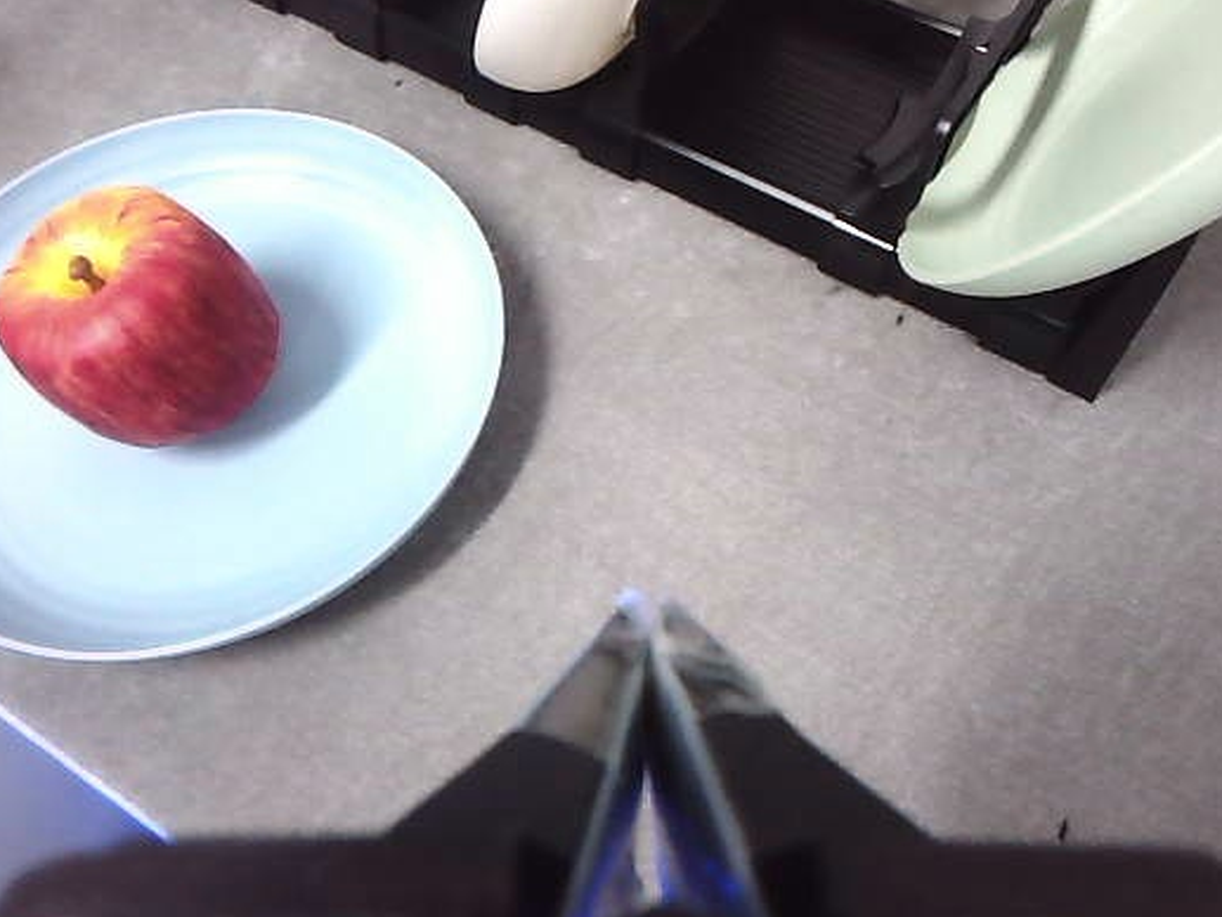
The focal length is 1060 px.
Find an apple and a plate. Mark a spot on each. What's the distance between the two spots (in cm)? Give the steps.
Apple: pixel (138, 315), depth ~ 28.8 cm
Plate: pixel (351, 407), depth ~ 34.4 cm
Gap across the image ~ 4.7 cm
Depth gap = 34.4 - 28.8 = 5.6 cm
Total distance = sqrt(gap across the image**2 + depth gap**2) = sqrt(4.7**2 + 5.6**2) = 7.3 cm
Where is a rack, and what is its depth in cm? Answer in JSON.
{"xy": [795, 100], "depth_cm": 40.8}
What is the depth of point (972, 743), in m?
0.295
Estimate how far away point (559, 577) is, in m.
0.322
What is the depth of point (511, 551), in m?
0.326
